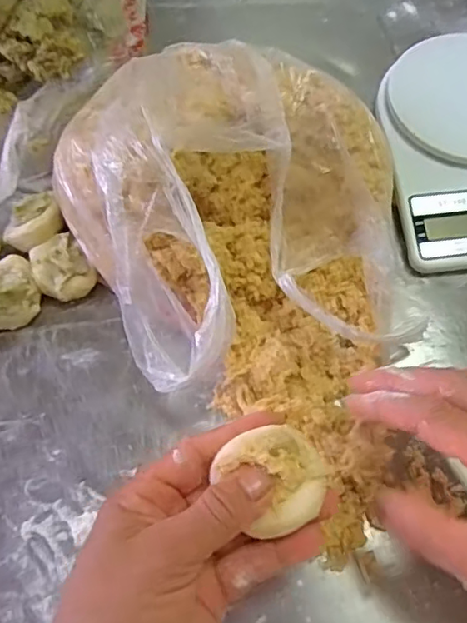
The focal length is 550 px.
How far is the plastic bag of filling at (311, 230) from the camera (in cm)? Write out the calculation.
Opposite edges: (138, 56), (210, 383)
True size ≈ 23.1 cm
Size in pixels = √((210 - 138)² + (383 - 56)²) = 335 px
Distance from the camera = focal length × true size / size in pixels = 550 × 23.1 / 335 = 37.9 cm
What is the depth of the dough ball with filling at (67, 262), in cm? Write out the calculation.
Opposite edges: (45, 241), (79, 299)
True size ≈ 5.1 cm
Size in pixels = √((79 - 45)² + (299 - 241)²) = 67 px
Distance from the camera = focal length × true size / size in pixels = 550 × 5.1 / 67 = 41.9 cm
